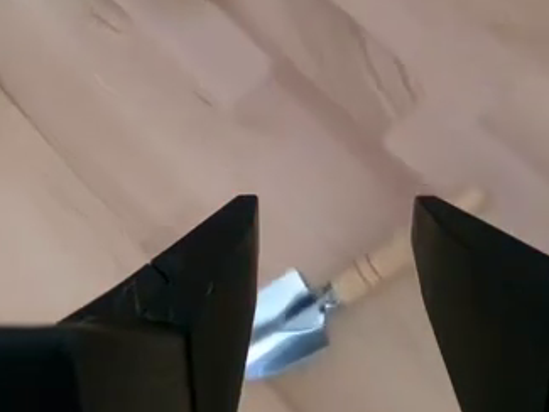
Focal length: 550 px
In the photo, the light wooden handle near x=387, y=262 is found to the right of the gripper.
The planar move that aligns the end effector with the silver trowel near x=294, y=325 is 0.8 centimetres left and 14.1 centimetres down.
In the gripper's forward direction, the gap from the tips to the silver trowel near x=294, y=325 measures 14.0 centimetres.
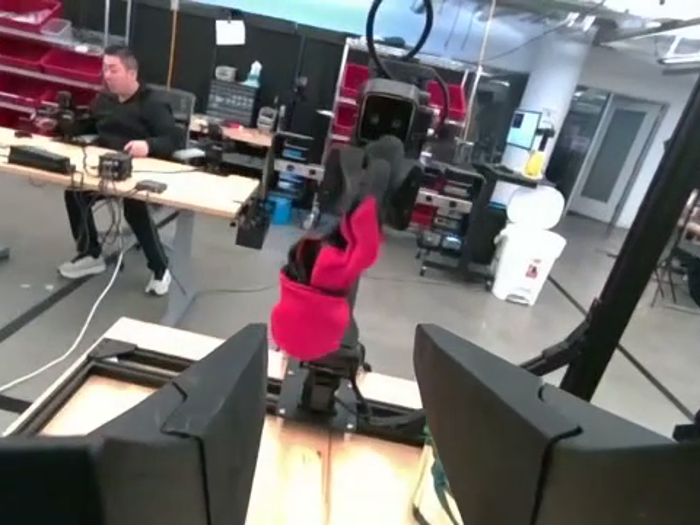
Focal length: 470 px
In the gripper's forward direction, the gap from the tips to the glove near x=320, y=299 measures 22.8 centimetres.
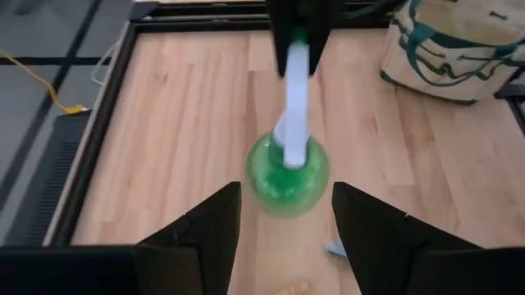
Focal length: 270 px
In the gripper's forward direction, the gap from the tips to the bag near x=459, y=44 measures 29.6 centimetres.
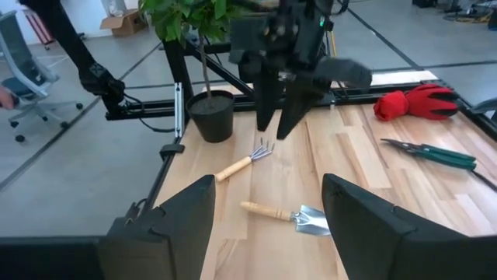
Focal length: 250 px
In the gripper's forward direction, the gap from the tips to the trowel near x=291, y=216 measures 27.1 centimetres.
